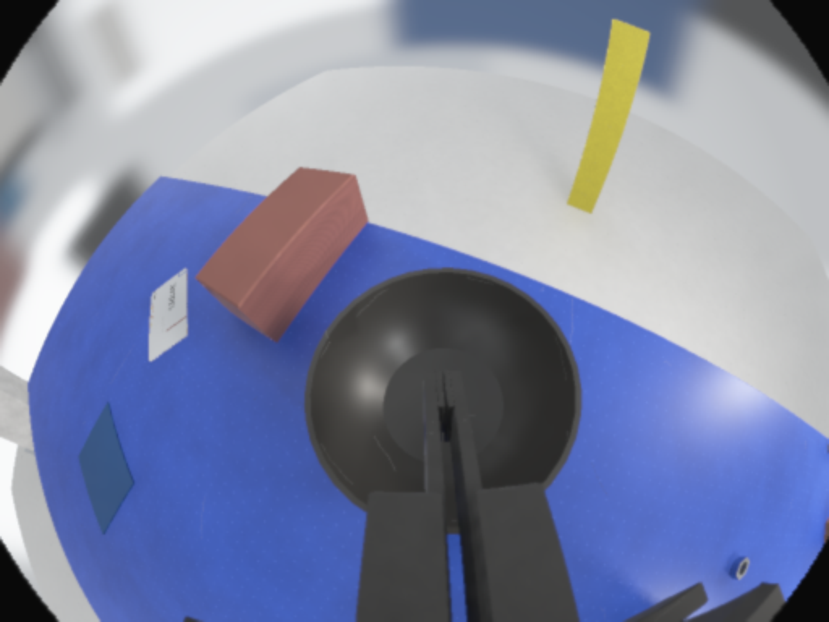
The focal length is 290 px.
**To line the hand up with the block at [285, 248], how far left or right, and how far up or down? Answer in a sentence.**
The gripper is lined up with the block at [285, 248] once it moves 3.3 inches to the left and 1.0 inches up.

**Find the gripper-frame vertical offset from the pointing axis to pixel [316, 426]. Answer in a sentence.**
The up/down move of the end effector in its own frame that lines it up with pixel [316, 426] is 1.2 inches down.

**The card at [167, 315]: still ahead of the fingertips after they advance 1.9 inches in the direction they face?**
yes

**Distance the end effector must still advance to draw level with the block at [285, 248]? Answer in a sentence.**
Projected onto the approach axis, the distance from the fingertips to the block at [285, 248] comes to 3.3 inches.

